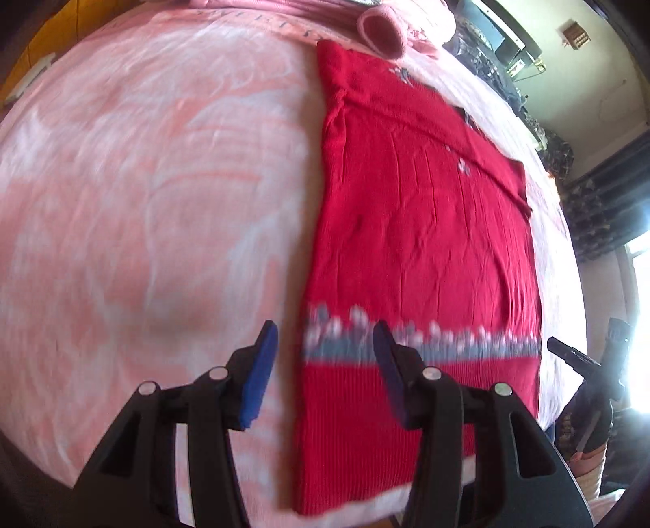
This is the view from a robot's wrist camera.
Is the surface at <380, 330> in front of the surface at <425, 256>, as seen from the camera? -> yes
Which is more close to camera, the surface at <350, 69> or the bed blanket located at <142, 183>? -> the bed blanket located at <142, 183>
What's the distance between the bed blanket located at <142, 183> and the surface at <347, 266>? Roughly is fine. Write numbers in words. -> fifteen centimetres
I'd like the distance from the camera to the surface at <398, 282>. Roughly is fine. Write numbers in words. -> eighteen centimetres
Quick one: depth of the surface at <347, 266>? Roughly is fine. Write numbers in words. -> seventeen centimetres
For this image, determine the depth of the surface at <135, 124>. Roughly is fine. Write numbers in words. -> thirteen centimetres
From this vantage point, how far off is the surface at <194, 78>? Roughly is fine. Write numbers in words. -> sixteen centimetres
